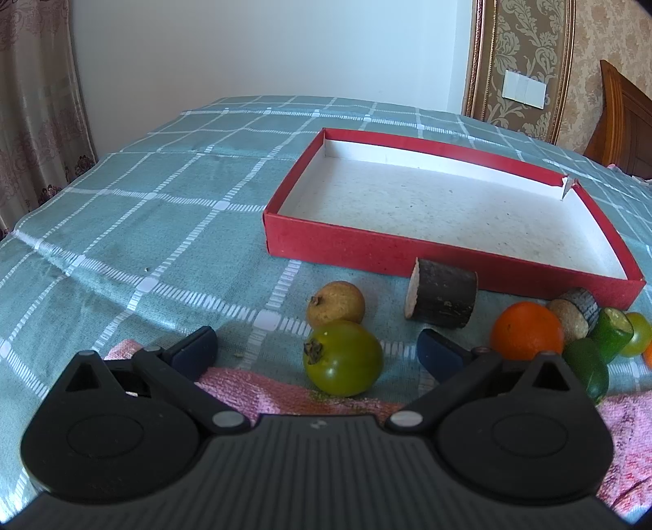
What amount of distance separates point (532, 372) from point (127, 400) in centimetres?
11.2

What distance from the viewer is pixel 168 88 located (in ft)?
2.409

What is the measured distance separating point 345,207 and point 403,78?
0.726 m

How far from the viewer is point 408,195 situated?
0.881ft

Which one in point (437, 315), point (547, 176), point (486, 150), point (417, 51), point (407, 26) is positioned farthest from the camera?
point (417, 51)

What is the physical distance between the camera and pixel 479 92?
0.680 m

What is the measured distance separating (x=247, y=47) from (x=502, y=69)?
2.395 ft

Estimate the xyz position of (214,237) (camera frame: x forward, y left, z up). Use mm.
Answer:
(223, 79, 16)

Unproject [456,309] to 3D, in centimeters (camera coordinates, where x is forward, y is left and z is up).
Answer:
(14.6, -7.3, -2.7)

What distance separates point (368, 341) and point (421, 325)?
0.171 feet

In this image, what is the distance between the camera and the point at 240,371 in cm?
13.0

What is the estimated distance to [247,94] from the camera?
775 mm

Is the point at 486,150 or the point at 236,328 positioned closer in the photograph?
the point at 236,328

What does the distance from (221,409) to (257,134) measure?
16.05 inches

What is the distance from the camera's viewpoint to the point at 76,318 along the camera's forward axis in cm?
15.5

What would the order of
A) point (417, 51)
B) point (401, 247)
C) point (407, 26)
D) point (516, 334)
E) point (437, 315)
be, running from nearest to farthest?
point (516, 334) < point (437, 315) < point (401, 247) < point (407, 26) < point (417, 51)

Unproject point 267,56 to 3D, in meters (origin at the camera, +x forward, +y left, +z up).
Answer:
(0.705, 0.141, 0.562)

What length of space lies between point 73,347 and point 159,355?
10.5 centimetres

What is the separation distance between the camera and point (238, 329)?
6.29 inches

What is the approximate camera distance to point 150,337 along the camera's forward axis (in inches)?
5.94

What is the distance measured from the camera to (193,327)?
0.158 m

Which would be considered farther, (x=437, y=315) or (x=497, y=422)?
(x=437, y=315)

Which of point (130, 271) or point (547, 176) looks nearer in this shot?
point (130, 271)
